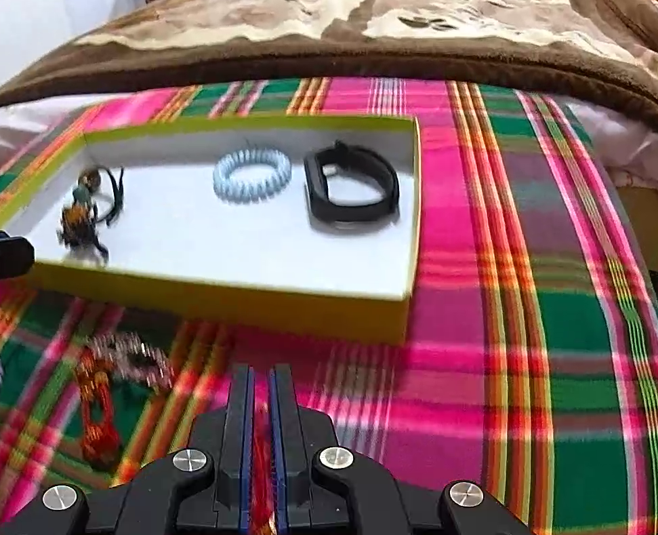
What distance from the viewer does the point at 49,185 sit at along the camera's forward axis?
27.4 cm

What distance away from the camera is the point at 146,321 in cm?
19.4

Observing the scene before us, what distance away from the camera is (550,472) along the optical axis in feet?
0.43

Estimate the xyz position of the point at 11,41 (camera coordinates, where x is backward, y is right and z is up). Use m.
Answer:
(-1.159, -1.254, 0.962)

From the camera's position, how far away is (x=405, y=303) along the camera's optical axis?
6.06 inches

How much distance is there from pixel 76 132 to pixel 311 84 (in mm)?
260

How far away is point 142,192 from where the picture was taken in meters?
0.27

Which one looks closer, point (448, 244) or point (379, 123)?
point (448, 244)

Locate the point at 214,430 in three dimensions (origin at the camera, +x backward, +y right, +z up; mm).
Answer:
(-85, -24, -36)

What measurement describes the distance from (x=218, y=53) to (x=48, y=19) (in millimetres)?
1569

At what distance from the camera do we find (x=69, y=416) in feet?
0.51

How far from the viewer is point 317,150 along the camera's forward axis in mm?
275

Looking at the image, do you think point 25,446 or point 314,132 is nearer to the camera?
point 25,446

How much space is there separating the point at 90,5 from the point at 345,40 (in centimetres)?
180.7

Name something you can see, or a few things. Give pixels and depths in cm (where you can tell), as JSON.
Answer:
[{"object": "red bracelet", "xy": [96, 415]}, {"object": "tray", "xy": [233, 304], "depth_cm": 17.5}, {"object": "sparkly bracelet", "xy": [137, 354]}]

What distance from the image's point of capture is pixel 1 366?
0.17 meters

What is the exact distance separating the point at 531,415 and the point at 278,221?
0.17 metres
